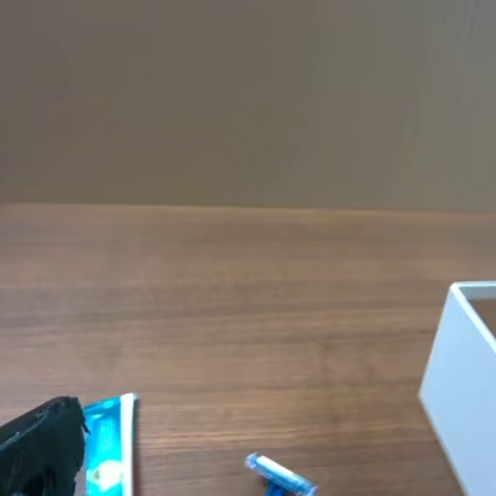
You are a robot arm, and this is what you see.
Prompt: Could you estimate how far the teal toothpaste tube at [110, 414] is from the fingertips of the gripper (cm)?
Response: 24.9 centimeters

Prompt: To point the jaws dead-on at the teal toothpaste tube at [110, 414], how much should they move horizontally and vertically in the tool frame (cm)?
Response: left: 12.8 centimeters, down: 15.1 centimeters

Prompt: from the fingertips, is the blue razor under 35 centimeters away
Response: yes

